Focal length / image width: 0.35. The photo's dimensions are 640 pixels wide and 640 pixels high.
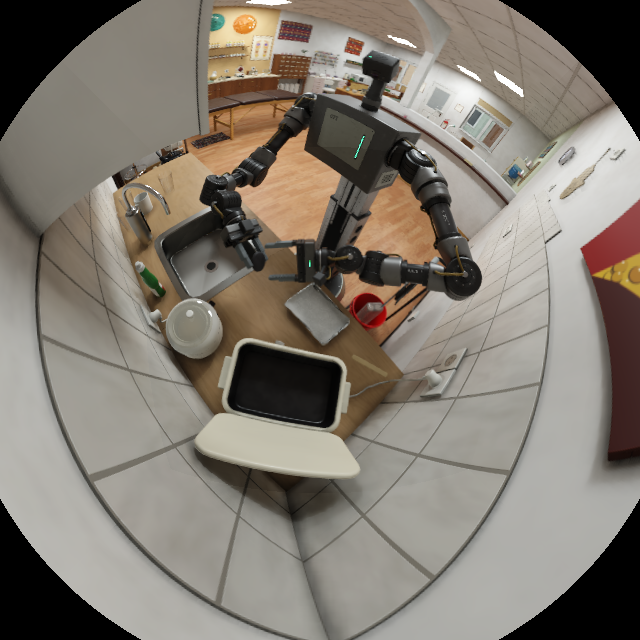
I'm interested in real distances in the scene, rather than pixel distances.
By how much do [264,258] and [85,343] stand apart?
19.13 inches

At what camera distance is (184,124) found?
0.614 ft

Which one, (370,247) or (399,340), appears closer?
(399,340)

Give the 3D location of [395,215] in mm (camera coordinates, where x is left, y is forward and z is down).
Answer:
(-971, 2511, -1344)

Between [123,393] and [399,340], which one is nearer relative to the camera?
[123,393]

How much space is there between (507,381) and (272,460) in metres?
0.429

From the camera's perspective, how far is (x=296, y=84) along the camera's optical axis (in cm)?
347.2

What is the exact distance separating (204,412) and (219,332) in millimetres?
243

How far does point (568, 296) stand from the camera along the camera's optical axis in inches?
9.53

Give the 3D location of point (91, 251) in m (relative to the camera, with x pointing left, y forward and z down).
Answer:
(0.537, 0.300, -0.161)

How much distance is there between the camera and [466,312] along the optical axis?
0.734 metres

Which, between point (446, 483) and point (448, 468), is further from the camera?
point (448, 468)

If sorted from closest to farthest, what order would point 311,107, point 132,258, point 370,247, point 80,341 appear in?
1. point 80,341
2. point 311,107
3. point 132,258
4. point 370,247

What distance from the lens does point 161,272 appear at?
696 millimetres

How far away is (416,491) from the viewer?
0.246m

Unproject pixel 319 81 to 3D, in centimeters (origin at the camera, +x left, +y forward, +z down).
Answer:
(1.3, 342.4, -640.4)

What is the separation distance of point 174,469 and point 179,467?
16mm

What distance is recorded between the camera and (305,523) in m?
0.335

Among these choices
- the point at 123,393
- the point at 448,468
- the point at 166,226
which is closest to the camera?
the point at 123,393

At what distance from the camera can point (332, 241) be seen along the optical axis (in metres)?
1.280

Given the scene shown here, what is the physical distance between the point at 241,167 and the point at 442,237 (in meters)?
0.716

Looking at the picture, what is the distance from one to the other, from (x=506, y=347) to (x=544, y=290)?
196 millimetres

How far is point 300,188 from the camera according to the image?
7.588 ft
